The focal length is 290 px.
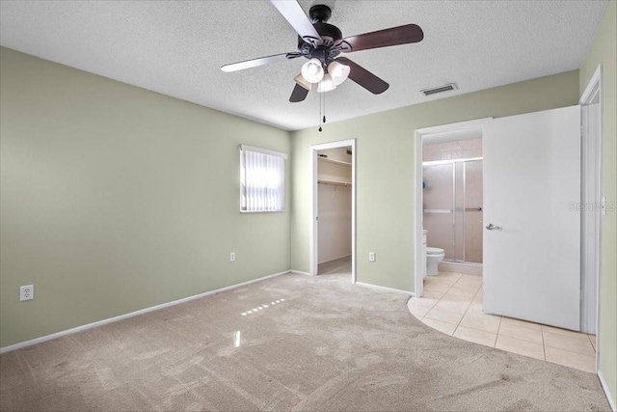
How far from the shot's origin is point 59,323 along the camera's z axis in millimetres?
2600

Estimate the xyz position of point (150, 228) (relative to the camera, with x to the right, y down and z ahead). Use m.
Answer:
(-1.76, 0.25, 3.25)

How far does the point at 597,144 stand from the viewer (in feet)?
8.46

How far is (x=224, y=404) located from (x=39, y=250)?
6.98 ft

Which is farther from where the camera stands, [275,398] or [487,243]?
[487,243]

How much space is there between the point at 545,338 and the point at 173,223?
3.89 metres

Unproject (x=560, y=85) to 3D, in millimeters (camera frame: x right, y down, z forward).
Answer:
(2451, -1172, 2838)

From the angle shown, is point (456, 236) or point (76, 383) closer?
point (76, 383)

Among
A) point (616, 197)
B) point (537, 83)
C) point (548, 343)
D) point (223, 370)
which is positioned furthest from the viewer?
point (537, 83)

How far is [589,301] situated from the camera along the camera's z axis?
262 cm

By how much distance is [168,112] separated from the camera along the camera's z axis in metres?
3.40

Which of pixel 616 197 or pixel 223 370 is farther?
pixel 223 370

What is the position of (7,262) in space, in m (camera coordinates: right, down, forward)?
(-2.42, 0.46, 2.35)

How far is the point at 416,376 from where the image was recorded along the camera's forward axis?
1.97m

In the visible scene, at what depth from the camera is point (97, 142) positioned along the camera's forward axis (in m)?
2.83

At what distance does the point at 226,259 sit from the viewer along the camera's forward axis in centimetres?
403

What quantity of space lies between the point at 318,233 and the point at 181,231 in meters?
2.78

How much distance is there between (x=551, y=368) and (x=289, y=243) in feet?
12.1

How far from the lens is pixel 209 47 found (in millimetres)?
2361

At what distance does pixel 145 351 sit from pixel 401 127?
12.0 feet

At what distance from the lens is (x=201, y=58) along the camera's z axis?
254cm

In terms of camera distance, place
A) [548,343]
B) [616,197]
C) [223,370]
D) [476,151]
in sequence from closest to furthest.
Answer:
[616,197] < [223,370] < [548,343] < [476,151]

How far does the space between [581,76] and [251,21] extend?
118 inches
